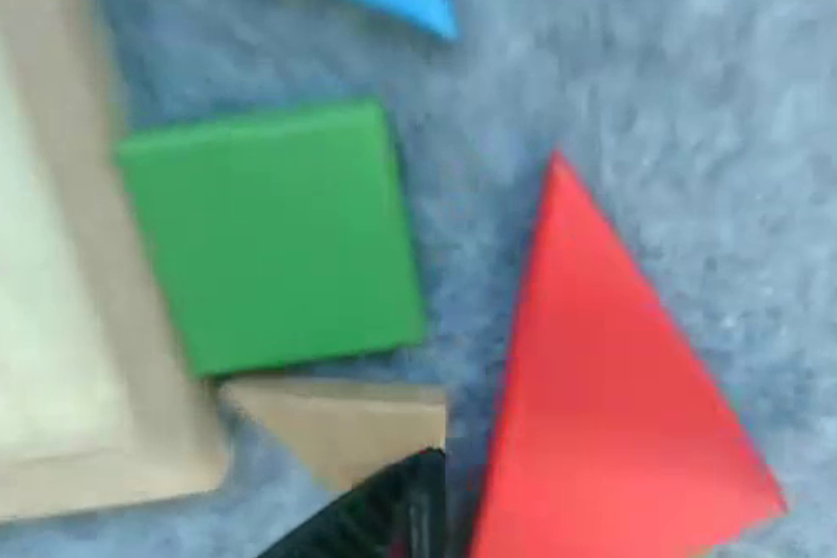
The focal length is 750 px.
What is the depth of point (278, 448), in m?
0.130
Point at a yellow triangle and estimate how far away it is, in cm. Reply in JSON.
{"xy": [347, 429], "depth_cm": 12.3}
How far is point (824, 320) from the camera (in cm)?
11.7
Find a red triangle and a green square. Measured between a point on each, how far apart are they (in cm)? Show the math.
Red triangle: at (626, 468), depth ≈ 11.9 cm
Green square: at (273, 220), depth ≈ 10.5 cm
Gap in the image plane ≈ 6.4 cm
Depth gap = 11.9 - 10.5 = 1.4 cm
Total distance = √(gap in the image plane² + depth gap²) = √(6.4² + 1.4²) = 6.6 cm
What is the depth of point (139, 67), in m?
0.104
